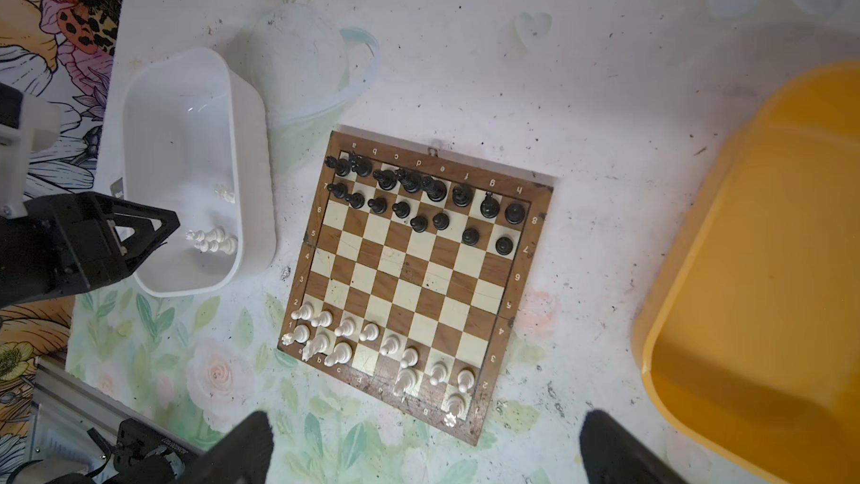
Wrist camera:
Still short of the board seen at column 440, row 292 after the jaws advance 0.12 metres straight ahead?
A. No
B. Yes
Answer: B
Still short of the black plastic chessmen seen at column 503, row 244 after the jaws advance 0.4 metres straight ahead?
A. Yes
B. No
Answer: B
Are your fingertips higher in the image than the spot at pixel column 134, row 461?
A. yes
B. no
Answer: A
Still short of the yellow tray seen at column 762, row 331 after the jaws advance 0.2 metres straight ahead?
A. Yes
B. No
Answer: B
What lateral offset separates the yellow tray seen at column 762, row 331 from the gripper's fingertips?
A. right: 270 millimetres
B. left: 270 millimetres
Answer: A
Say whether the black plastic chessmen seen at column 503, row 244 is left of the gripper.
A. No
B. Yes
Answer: A
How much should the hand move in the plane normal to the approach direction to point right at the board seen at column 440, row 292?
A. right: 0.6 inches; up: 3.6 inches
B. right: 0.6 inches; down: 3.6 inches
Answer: B
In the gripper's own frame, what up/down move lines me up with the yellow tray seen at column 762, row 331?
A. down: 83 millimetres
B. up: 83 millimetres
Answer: A
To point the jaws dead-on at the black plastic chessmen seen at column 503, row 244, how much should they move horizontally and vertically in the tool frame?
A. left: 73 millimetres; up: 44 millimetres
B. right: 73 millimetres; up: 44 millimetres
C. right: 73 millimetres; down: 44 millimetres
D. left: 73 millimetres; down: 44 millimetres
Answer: C
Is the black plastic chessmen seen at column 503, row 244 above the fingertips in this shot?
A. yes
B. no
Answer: A
